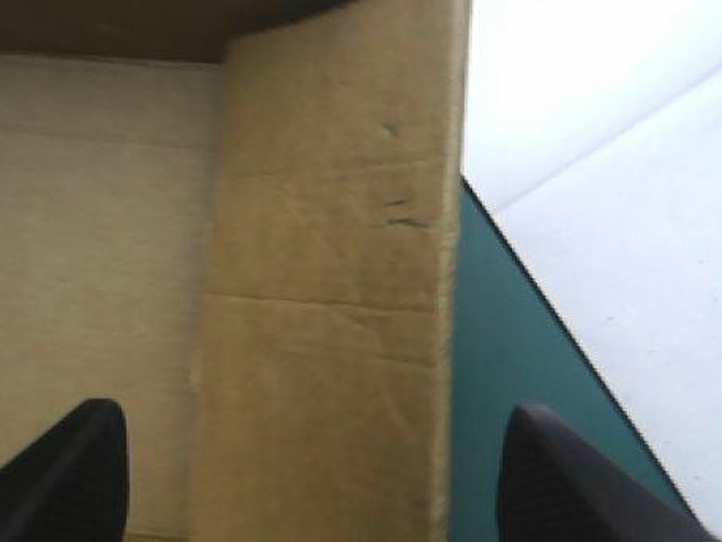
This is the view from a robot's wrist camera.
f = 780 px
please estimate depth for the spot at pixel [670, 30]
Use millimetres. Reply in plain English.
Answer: From the lens, the spot at pixel [670, 30] is about 308 millimetres away.
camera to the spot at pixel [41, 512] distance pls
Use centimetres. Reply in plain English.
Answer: Looking through the camera, the spot at pixel [41, 512] is about 8.6 centimetres away.
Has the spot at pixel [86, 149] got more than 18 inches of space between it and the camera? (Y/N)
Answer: N
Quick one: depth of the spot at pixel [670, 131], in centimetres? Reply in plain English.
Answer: From the viewpoint of this photo, the spot at pixel [670, 131] is 30.7 centimetres away.
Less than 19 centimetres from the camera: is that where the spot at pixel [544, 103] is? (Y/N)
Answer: N
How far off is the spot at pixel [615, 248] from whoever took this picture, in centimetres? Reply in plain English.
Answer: The range from the camera to the spot at pixel [615, 248] is 30.5 centimetres.
